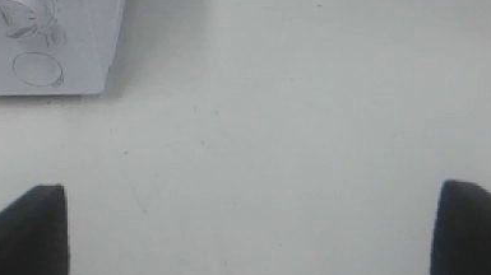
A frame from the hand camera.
> my fingertips and the button located at (37, 69), less than 90 centimetres apart?
(1) Yes
(2) No
(1)
